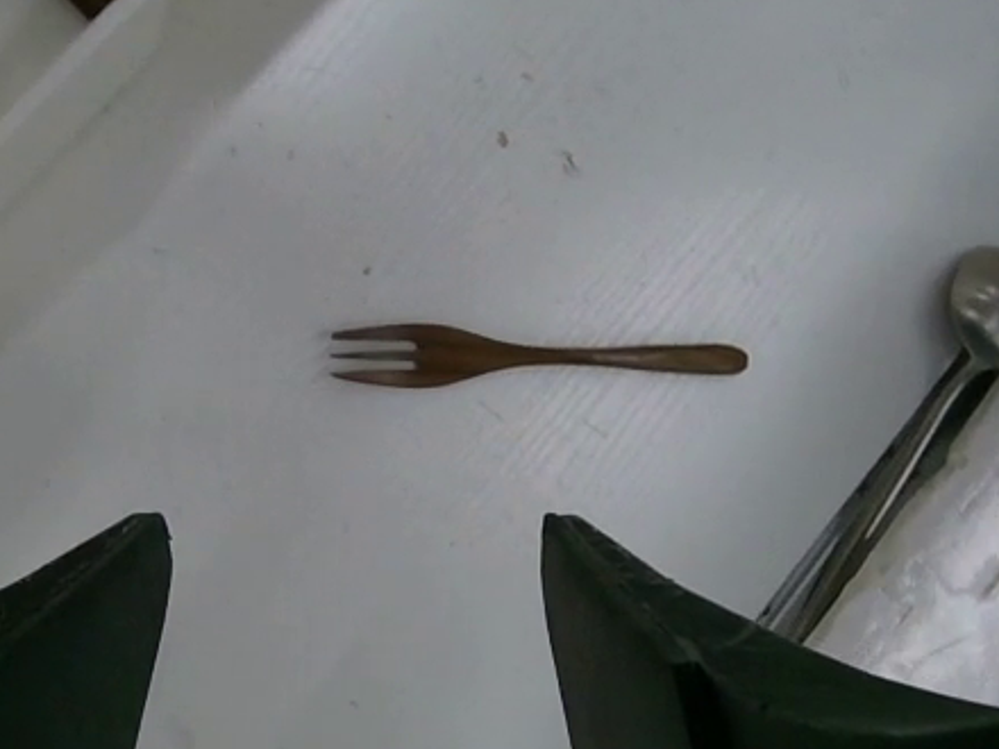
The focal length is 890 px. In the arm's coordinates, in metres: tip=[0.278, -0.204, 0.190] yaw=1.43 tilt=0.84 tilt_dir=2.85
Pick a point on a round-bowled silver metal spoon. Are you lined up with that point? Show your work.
Round-bowled silver metal spoon: at (995, 300)
Spot straight below the gripper: (290, 450)
Gap right in the image ≈ 0.291 m
Gap up in the image ≈ 0.056 m
Image right, in the arm's axes = (cos(yaw), sin(yaw)) = (cos(1.43), sin(1.43)) = (0.140, 0.990)
Image up, in the arm's axes = (-sin(yaw), cos(yaw)) = (-0.990, 0.140)
Move = gap right · image right + gap up · image up = 0.291 · (0.140, 0.990) + 0.056 · (-0.990, 0.140) = (-0.015, 0.296) m
Goal = tip + move = (0.278, -0.204) + (-0.015, 0.296) = (0.263, 0.092) m
Distance to move = √((-0.015)² + 0.296²) = 0.296 m
Lined up (within 0.02 m)? 0.296 ≥ 0.02, so no
